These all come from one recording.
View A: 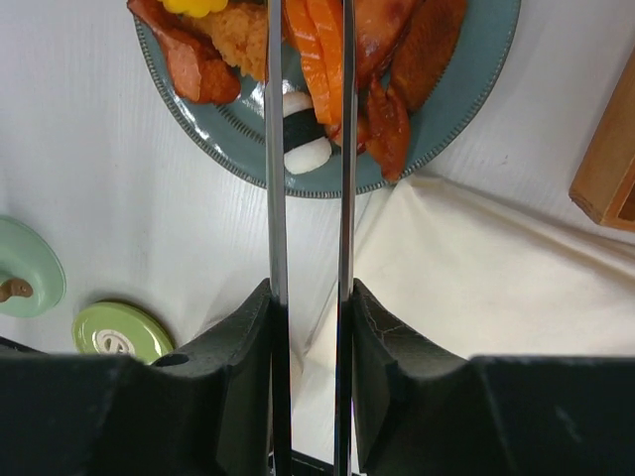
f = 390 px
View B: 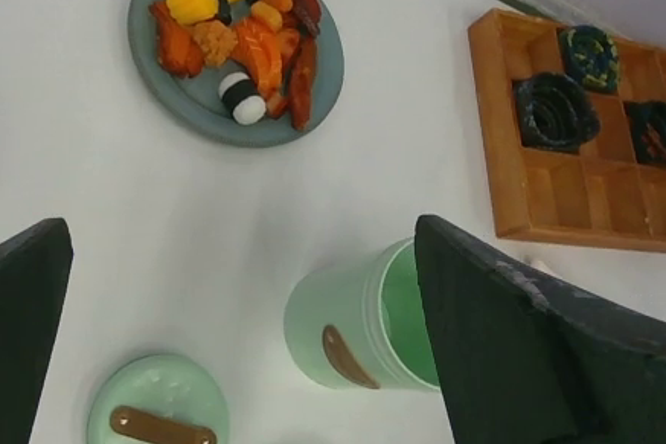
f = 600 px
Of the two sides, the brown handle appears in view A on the left.
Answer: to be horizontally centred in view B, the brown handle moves right.
